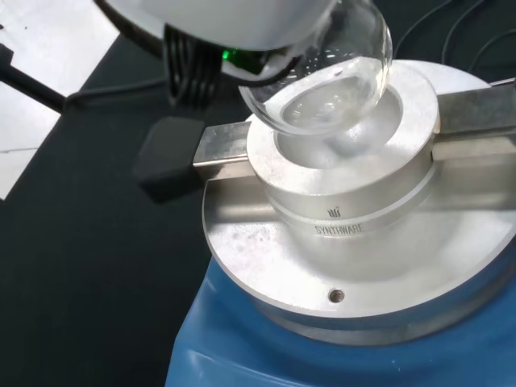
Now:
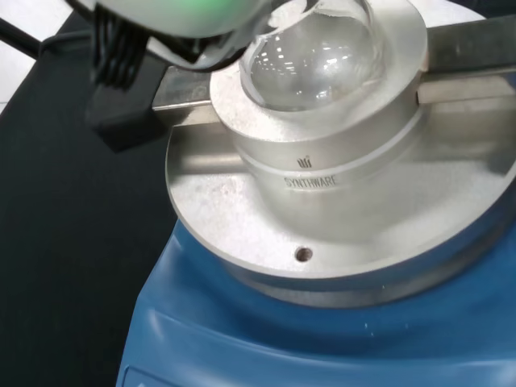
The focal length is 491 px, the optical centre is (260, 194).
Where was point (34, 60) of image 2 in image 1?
[59, 114]
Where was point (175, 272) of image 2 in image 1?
[210, 314]
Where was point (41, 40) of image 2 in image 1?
[66, 96]
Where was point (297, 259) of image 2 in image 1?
[331, 300]
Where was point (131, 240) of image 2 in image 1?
[158, 284]
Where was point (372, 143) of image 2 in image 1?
[394, 196]
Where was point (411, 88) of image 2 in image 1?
[427, 147]
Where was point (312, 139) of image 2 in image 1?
[341, 193]
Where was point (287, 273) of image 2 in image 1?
[322, 313]
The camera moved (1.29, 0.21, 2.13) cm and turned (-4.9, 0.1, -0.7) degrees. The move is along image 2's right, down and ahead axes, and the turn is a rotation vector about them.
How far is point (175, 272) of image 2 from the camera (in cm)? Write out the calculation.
Same point in image 1: (210, 314)
Lens distortion: small
With the camera's turn undone = (210, 314) rotated by (4.9, -0.1, 0.7) degrees = (209, 270)
Parallax in x = 209 - 175 = 34 px
Pixels from centre = 209 - 260 = -51 px
Depth = (focal length * move right - pixels from centre * move ahead) / parallax = (491 * 1.29 - (-51) * 2.13) / 34 = (633.39 - (-108.63)) / 34 = 742.02 / 34 = 21.8 cm
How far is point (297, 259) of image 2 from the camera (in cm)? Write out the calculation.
Same point in image 1: (331, 300)
Lens distortion: small
With the camera's turn undone = (331, 300) rotated by (4.9, -0.1, 0.7) degrees = (328, 258)
Parallax in x = 328 - 297 = 31 px
Pixels from centre = 328 - 260 = 68 px
Depth = (focal length * move right - pixels from centre * move ahead) / parallax = (491 * 1.29 - 68 * 2.13) / 31 = (633.39 - 144.84) / 31 = 488.55 / 31 = 15.8 cm
